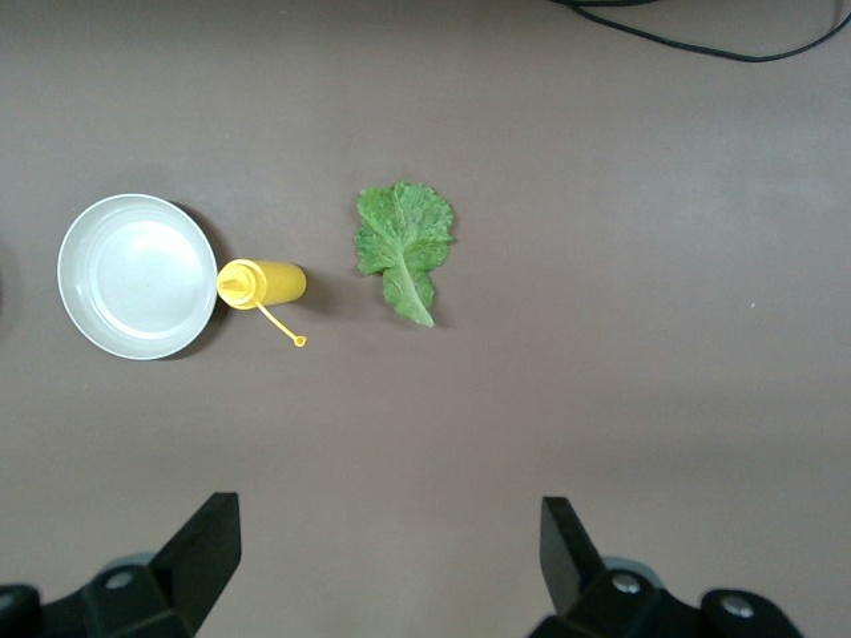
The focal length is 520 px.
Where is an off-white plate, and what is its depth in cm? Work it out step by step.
Location: (137, 262)
Opposite edges: (136, 194), (136, 359)
Size in pixels = 359 - 194 = 165 px
Real size ≈ 19.9 cm
Depth = focal length × real size / size in pixels = 520 × 19.9 / 165 = 62.7 cm
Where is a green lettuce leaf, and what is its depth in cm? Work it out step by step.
Location: (403, 238)
Opposite edges: (395, 309), (408, 183)
Size in pixels = √((408 - 395)² + (309 - 183)²) = 127 px
Real size ≈ 14.7 cm
Depth = focal length × real size / size in pixels = 520 × 14.7 / 127 = 60.2 cm
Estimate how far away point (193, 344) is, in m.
0.64
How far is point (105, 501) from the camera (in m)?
0.67
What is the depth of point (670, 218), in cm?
59.4
